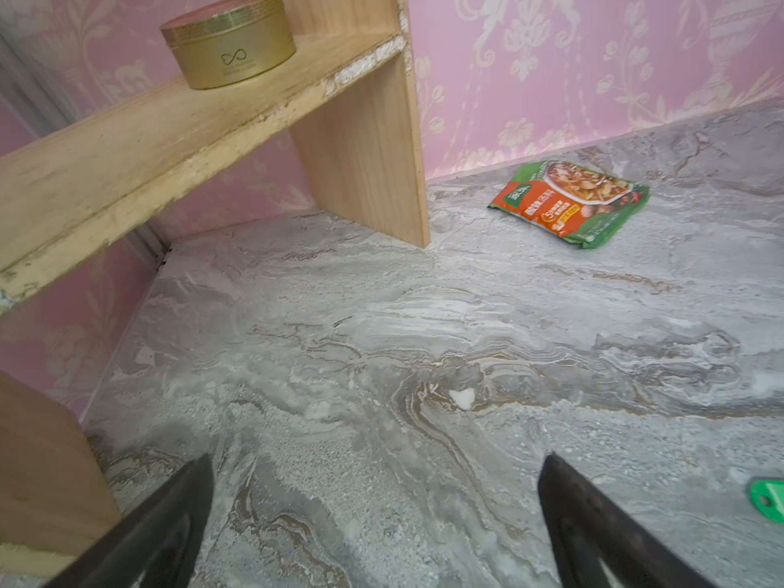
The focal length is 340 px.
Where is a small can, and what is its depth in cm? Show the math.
Location: (229, 39)
Endpoints: (177, 59), (287, 20)
Apparent size = √((287 - 177)² + (59 - 20)²) = 117 px
Actual size ≈ 9.1 cm
Distance from the camera = focal length · actual size / apparent size = 340 · 9.1 / 117 = 26.4 cm
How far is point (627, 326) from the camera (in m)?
0.30
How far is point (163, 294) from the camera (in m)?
0.46
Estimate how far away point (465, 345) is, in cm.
32.1
